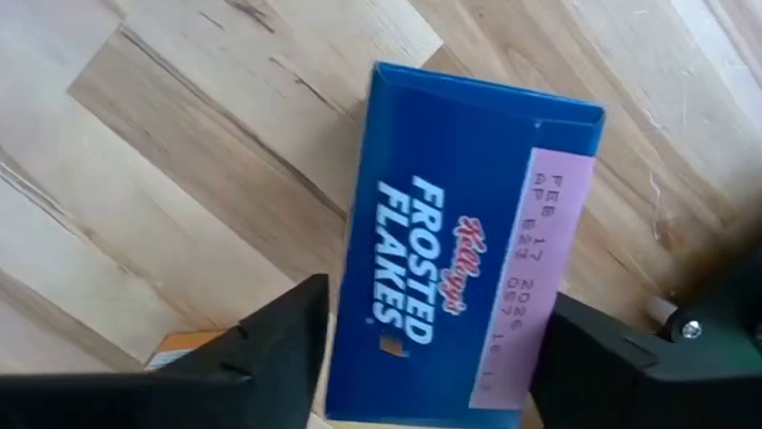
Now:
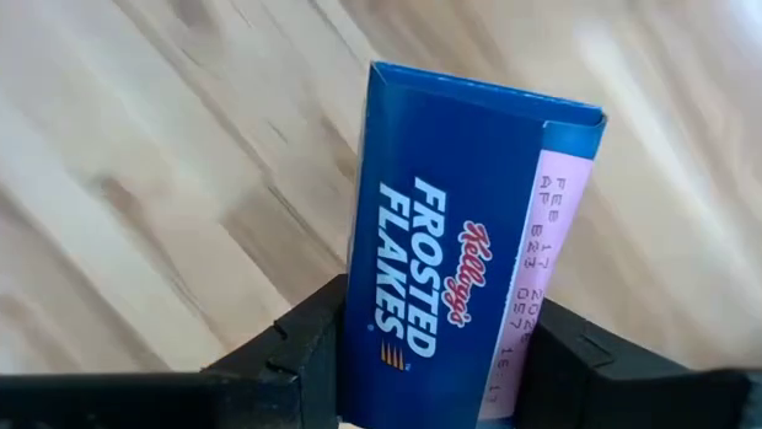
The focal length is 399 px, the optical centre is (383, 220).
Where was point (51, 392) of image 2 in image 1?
on the gripper
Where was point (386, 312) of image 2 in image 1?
moved
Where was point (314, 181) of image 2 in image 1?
[188, 19]
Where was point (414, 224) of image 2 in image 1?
moved
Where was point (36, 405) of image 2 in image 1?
on the gripper
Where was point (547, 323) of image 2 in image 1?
on the gripper
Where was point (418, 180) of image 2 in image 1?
moved
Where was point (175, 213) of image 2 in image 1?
[0, 88]
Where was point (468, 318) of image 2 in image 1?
moved
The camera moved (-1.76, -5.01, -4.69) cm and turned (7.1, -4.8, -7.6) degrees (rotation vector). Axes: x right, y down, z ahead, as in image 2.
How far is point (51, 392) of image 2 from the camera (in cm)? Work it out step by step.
Same point in image 1: it moves with the camera, so can't triangulate
Estimated depth ≈ 3.5 cm
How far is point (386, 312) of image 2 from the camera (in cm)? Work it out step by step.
Same point in image 1: it moved, so can't triangulate
Estimated depth ≈ 7.6 cm
